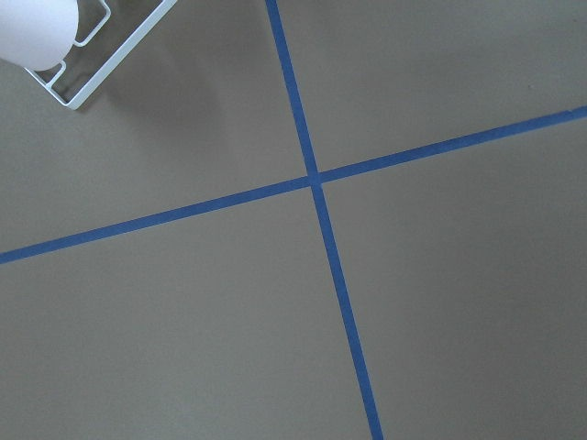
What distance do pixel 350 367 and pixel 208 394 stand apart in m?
0.132

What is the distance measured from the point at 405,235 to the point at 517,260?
0.324 ft

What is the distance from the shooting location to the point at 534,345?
371mm

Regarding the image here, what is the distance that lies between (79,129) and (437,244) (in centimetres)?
34.4

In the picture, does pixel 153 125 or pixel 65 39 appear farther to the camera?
pixel 153 125

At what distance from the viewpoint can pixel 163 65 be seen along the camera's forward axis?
391 millimetres

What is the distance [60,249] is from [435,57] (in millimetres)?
383

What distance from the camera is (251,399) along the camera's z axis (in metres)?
0.386

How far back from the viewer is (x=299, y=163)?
0.384 m

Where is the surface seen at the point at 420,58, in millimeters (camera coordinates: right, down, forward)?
(112, -145, 377)

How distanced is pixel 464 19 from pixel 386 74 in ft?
0.271

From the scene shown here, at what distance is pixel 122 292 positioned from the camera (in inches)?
15.49

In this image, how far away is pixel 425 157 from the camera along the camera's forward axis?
0.377 meters

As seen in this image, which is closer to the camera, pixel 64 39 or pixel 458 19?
pixel 64 39

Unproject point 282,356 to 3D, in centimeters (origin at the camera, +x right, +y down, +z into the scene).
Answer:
(-1.0, 12.0, 38.4)

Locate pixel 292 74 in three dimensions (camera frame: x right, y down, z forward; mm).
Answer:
(-2, -133, 384)

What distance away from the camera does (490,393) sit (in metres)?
0.373

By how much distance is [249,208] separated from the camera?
38.6 cm

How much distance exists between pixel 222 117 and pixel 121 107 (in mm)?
95

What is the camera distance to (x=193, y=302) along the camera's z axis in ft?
1.278

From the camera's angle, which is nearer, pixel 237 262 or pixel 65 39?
pixel 65 39
